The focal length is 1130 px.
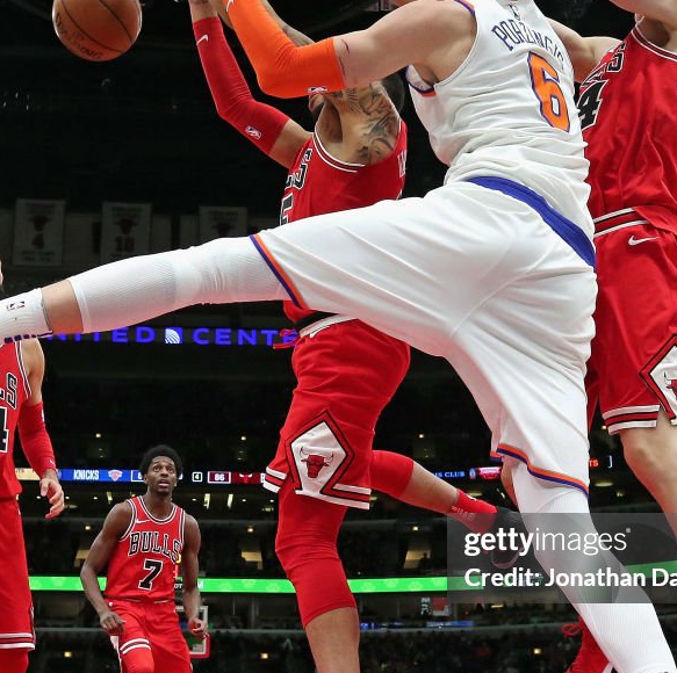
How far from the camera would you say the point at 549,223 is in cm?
301

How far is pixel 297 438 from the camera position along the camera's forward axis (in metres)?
3.81

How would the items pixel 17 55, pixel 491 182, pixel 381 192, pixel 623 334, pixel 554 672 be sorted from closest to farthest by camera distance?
pixel 491 182 < pixel 623 334 < pixel 381 192 < pixel 17 55 < pixel 554 672

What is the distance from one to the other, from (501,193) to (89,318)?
1.10 metres

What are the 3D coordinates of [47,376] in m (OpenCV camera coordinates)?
(-9.29, 1.28, 36.01)

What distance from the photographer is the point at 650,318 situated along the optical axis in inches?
141

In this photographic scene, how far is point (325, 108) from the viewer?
429 centimetres

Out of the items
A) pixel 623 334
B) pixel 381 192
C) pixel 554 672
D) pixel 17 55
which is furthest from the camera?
pixel 554 672

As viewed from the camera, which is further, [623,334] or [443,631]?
[443,631]

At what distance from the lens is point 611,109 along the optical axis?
4.02 meters

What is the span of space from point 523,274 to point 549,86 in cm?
69

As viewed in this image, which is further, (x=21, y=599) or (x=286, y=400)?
(x=286, y=400)

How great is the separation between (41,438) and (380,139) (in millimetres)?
2338

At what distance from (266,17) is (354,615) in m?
1.91

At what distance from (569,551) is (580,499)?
147 mm

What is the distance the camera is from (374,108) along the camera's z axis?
4200 mm

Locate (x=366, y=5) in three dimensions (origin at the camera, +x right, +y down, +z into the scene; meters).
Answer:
(0.29, -3.50, 12.06)

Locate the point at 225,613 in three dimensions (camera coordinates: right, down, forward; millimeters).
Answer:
(-3887, 9561, 38866)

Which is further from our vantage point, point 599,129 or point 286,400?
point 286,400

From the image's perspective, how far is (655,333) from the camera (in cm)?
355

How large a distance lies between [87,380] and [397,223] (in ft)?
114

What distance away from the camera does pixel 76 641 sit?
3745cm

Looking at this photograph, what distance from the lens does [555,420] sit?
9.66ft
